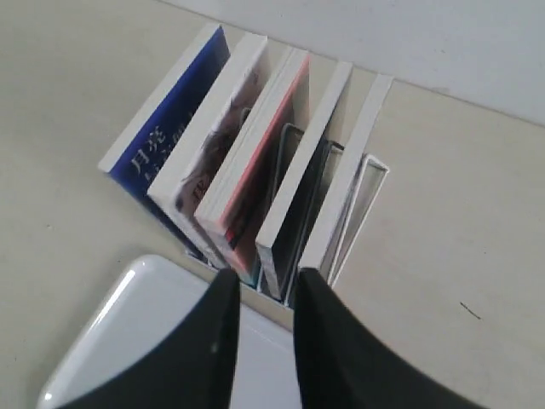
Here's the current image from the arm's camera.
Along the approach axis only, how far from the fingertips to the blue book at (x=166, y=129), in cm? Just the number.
18.3

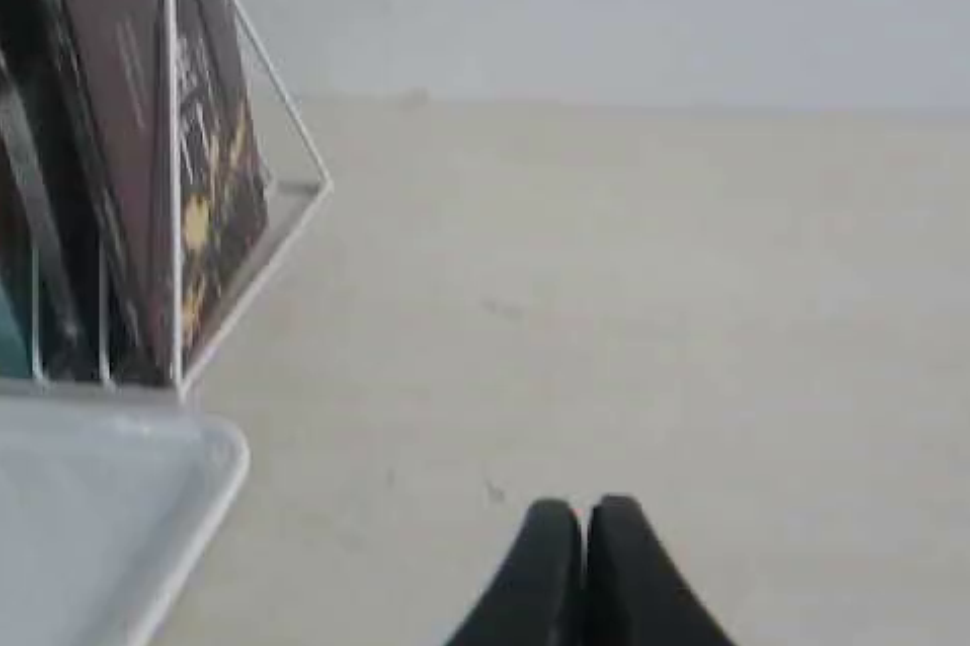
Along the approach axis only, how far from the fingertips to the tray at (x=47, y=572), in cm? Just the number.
19.8

